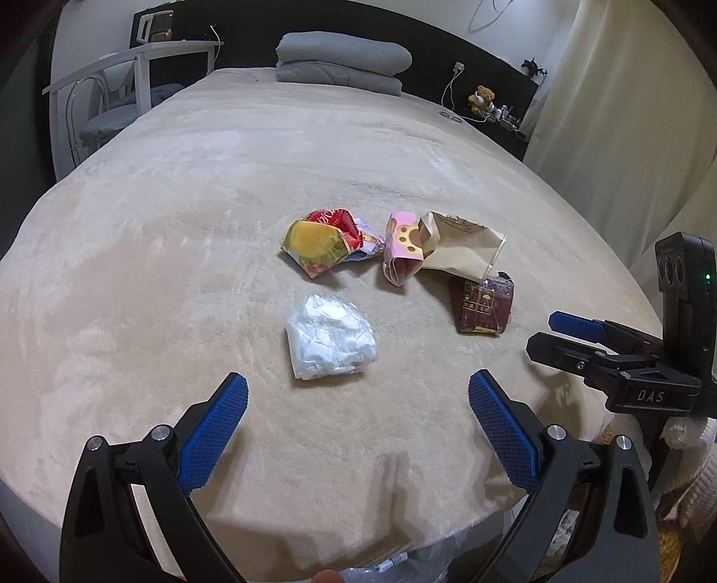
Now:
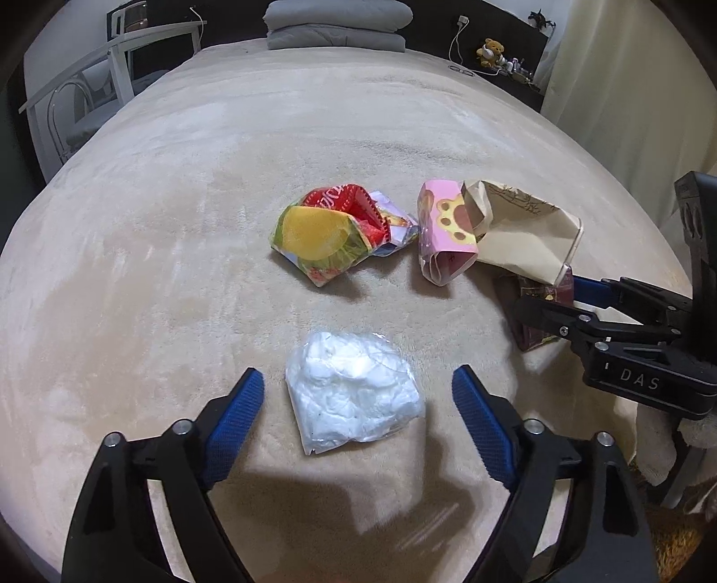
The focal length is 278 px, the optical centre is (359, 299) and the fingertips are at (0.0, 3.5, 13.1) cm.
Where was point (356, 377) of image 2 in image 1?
[334, 318]
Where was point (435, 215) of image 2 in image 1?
[395, 235]
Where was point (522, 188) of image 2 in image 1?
[462, 216]
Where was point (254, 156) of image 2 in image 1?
[269, 183]
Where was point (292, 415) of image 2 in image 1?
[287, 354]
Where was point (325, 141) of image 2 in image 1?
[323, 177]
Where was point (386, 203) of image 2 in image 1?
[363, 226]
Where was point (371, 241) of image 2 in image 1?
[350, 246]
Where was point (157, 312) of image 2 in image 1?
[192, 280]
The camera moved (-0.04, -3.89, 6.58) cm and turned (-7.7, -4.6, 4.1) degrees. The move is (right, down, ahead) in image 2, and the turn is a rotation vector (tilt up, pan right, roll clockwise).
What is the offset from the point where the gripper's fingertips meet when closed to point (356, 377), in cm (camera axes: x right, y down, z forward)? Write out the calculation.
Match in image 1: (334, 318)
Lens distortion: small
Corrected for the turn = (334, 318) rotated by (7.7, 4.6, -4.1) degrees = (356, 282)
Shift in y = 282 - 377 = -95 px
Pixels from centre = 282 - 299 = -17 px
Depth = (focal length · move down - pixels from centre · move ahead) / shift = (278 · (-3.89) - (-17) · 6.58) / (-95) = (-1081.42 - (-111.86)) / (-95) = -969.56 / (-95) = 10.2 cm
Right of the camera = (x - centre x) · depth / focal length = (356 - 359) · 10.2 / 278 = -0.1 cm
Down from the camera = (y - centre y) · depth / focal length = (377 - 299) · 10.2 / 278 = 2.9 cm
Offset = (right, down, depth) - fingertips = (-0.1, 2.9, 10.2) - (0.0, 3.5, 13.1) = (-0.1, -0.6, -2.9) cm
If I closed now, would that point be between the fingertips? maybe
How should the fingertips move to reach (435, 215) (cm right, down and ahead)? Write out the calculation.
Match in image 1: (395, 235)
Lens distortion: too large to triangulate
Depth by eye ≈ 15.3 cm
Right of the camera ≈ 4.4 cm
Down from the camera ≈ -4.9 cm
Offset = (right, down, depth) - fingertips = (4.4, -4.9, 15.3) - (0.0, 3.5, 13.1) = (4.4, -8.4, 2.2) cm
If I closed now, would that point be between the fingertips? no
